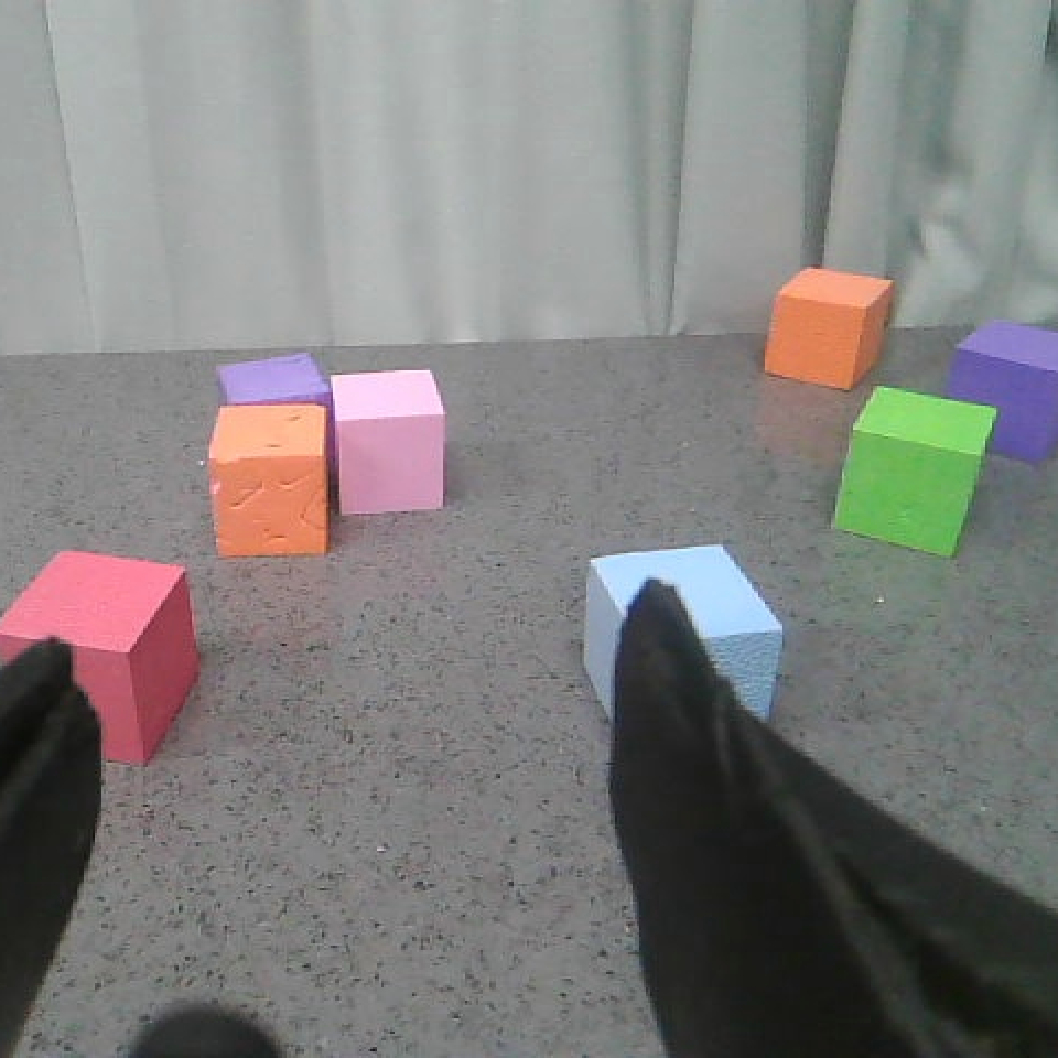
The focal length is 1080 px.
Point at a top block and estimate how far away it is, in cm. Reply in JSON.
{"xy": [829, 314], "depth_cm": 72.3}
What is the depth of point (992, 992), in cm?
6.2
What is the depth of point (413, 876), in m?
0.399
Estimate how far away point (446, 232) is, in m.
0.796
